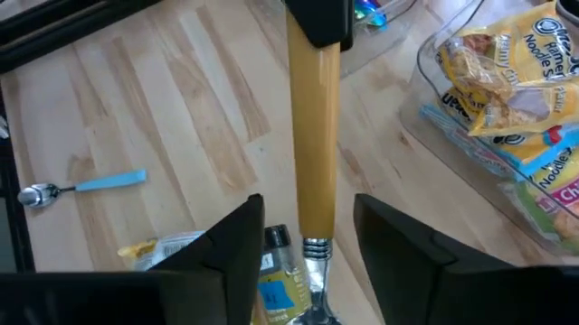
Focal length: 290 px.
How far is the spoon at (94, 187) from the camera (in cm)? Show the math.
True span ≈ 15.2 cm
Edge pixels: (18, 198), (144, 180)
Span in the image = sqrt((144 - 18)^2 + (198 - 180)^2) = 127 px
Depth = focal length * true span / span in the image = 290 * 15.2 / 127 = 34.7 cm
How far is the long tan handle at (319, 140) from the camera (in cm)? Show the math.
True span ≈ 6.6 cm
Edge pixels: (314, 47), (325, 237)
Span in the image = sqrt((325 - 314)^2 + (237 - 47)^2) = 190 px
Depth = focal length * true span / span in the image = 290 * 6.6 / 190 = 10.1 cm
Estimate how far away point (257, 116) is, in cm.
37.1
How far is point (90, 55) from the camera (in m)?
0.429
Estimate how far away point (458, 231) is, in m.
0.306
